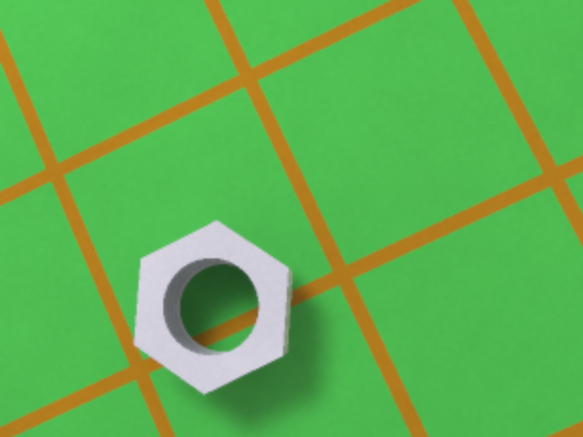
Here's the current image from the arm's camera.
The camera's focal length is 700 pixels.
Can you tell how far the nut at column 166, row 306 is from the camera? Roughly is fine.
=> 6 inches
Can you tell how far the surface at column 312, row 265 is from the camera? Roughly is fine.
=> 6 inches
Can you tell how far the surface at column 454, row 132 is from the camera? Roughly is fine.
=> 7 inches
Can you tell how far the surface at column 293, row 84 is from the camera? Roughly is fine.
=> 7 inches
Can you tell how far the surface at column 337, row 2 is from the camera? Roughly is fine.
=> 7 inches
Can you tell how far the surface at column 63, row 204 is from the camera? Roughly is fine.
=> 7 inches
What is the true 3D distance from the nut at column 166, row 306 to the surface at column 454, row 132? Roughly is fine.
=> 3 inches
